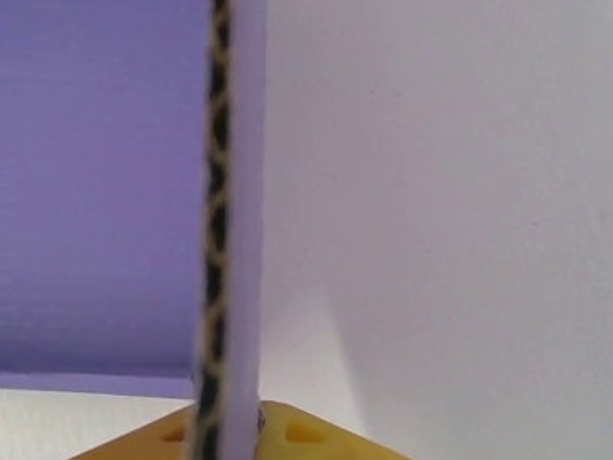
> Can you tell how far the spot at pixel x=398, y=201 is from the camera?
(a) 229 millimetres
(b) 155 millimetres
a
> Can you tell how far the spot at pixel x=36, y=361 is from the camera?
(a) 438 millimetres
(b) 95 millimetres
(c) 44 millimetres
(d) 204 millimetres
d
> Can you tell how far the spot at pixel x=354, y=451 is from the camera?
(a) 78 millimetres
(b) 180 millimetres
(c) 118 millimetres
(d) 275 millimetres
a
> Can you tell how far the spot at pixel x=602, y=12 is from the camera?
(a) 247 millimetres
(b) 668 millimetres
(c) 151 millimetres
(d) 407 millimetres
a
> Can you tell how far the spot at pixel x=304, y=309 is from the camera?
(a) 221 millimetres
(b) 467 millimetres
a
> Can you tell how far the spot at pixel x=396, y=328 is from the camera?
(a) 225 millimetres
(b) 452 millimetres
a
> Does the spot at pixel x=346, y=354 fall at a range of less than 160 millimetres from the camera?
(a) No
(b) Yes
a
